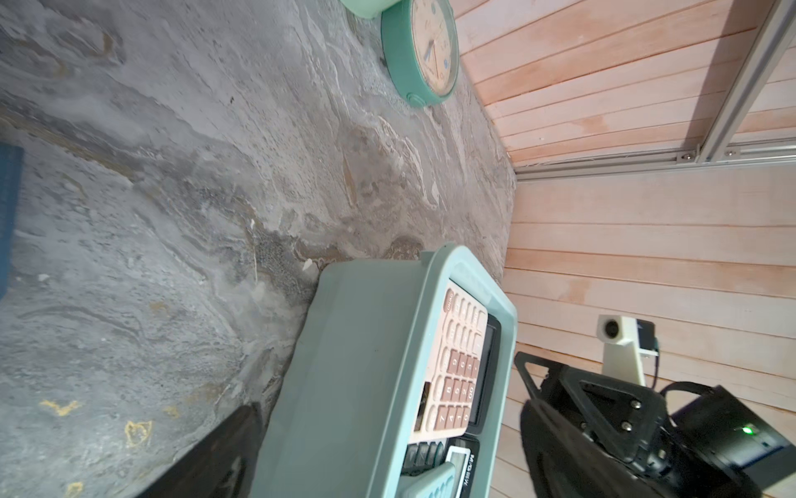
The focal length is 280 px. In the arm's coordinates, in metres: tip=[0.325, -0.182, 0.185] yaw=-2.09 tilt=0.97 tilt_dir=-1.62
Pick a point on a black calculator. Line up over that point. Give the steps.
Black calculator: at (471, 466)
Where the gripper would land: (203, 318)
Gap right in the image: about 0.191 m
Gap up in the image: about -0.169 m
Image right, in the arm's axes = (cos(yaw), sin(yaw)) = (cos(-2.09), sin(-2.09)) = (-0.496, -0.868)
Image up, in the arm's axes = (-sin(yaw), cos(yaw)) = (0.868, -0.496)
Move = gap right * image right + gap up * image up = 0.191 * (-0.496, -0.868) + (-0.169) * (0.868, -0.496) = (-0.241, -0.082) m
Target = tip + move = (0.325, -0.182) + (-0.241, -0.082) = (0.084, -0.264) m
Length of the move = sqrt((-0.241)^2 + (-0.082)^2) = 0.255 m
Lined up before moving (within 0.02 m)? 0.255 >= 0.02, so no
